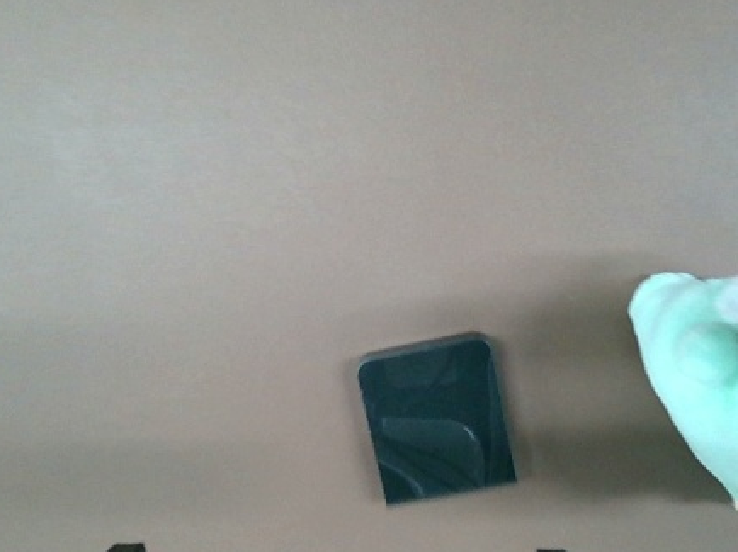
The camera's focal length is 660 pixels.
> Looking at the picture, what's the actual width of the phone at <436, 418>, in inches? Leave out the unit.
2.9
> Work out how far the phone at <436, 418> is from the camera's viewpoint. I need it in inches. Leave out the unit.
13.9
